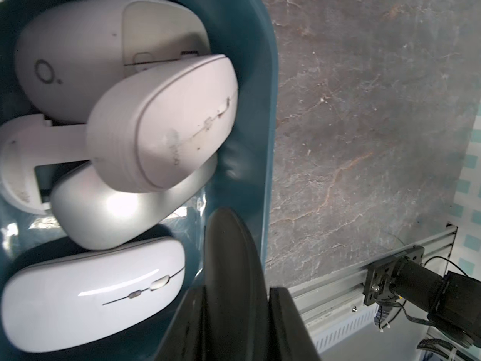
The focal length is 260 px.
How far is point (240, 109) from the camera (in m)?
0.18
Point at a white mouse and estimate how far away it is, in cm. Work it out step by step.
Pixel: (77, 298)
Edges: (85, 253), (105, 336)
Apparent size = √((105 − 85)² + (336 − 253)²) = 85 px
Actual size ≈ 5.6 cm
Depth = focal length × actual size / apparent size = 260 × 5.6 / 85 = 17.1 cm
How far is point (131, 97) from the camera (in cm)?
11.6
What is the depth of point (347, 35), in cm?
28.3
